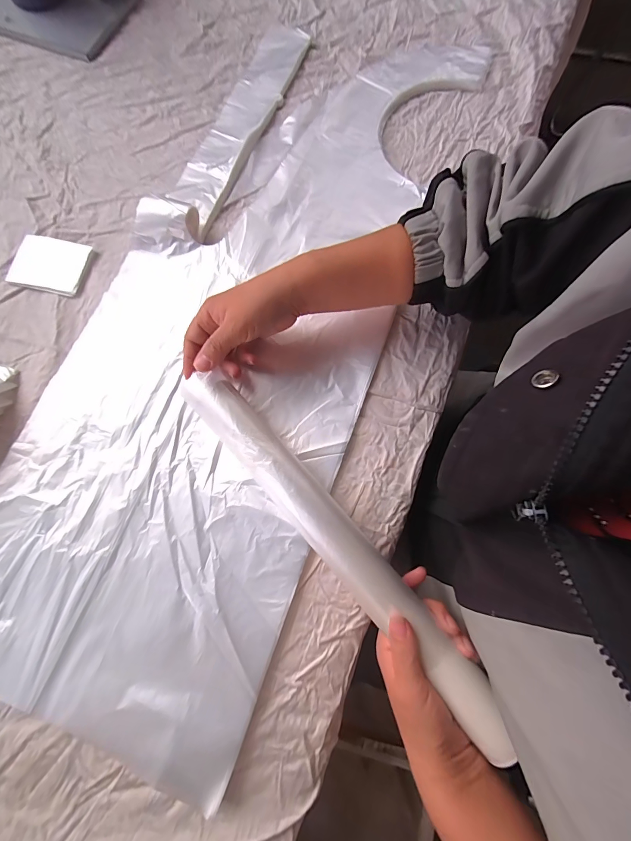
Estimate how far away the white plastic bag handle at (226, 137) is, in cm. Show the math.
Edges: (282, 27), (154, 251)
Real size ≈ 32.2 cm
Size in pixels = √((282 - 154)² + (251 - 27)²) = 258 px
Focal length ≈ 330 px
Depth = focal length × real size / size in pixels = 330 × 32.2 / 258 = 41.2 cm
